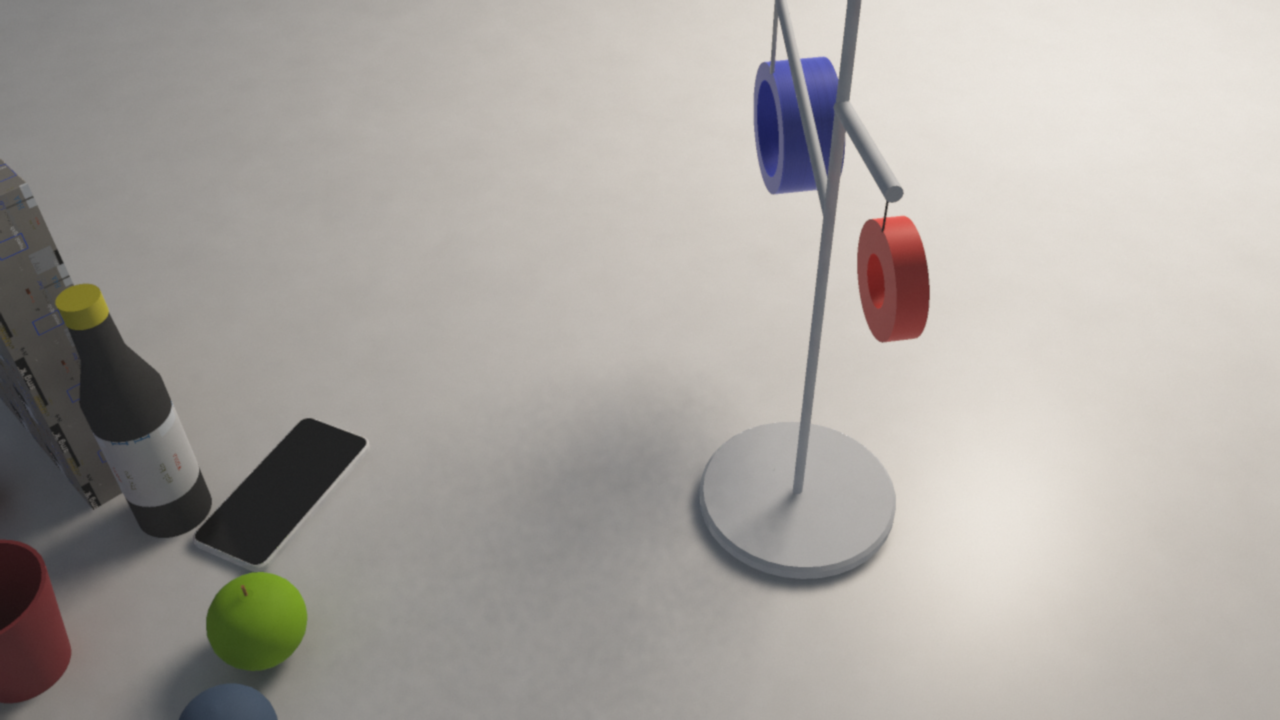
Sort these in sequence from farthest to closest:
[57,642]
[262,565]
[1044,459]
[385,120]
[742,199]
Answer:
[385,120] > [742,199] > [1044,459] > [262,565] > [57,642]

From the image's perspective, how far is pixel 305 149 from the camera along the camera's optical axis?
1.36 metres

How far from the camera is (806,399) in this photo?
0.88 metres

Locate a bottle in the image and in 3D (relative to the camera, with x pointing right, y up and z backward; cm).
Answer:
(134, 421), at (-37.2, -4.5, -86.4)

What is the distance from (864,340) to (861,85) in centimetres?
46.5

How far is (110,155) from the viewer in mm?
1358

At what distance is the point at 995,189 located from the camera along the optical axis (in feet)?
4.20

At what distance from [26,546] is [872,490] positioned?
638mm

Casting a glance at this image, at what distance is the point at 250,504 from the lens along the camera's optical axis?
3.166ft

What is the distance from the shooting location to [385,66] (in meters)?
1.50

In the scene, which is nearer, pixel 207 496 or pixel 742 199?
pixel 207 496

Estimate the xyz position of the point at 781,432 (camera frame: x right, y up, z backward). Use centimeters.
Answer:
(12.1, -6.2, -100.5)

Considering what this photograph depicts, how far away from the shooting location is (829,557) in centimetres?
90.9

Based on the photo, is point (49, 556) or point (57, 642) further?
point (49, 556)

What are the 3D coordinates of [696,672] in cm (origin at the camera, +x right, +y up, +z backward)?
(4.1, -22.7, -85.4)

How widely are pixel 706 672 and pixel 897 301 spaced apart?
34.6 centimetres

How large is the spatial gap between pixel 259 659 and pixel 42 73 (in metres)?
1.01

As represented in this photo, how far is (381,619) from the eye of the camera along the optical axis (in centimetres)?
89.2
